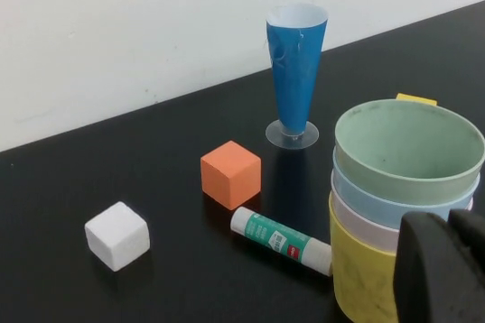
Prompt: Can I get the width of the white cube at pixel (117, 233)? Roughly is fine.
Response: 43 millimetres

Prompt: Which sits closer to the camera, the glue stick at pixel (303, 248) or the yellow cup at pixel (362, 268), in this frame?
Response: the yellow cup

Prompt: From the camera, how far is the white cube at pixel (117, 233)? Roughly is fine.
Response: 402 millimetres

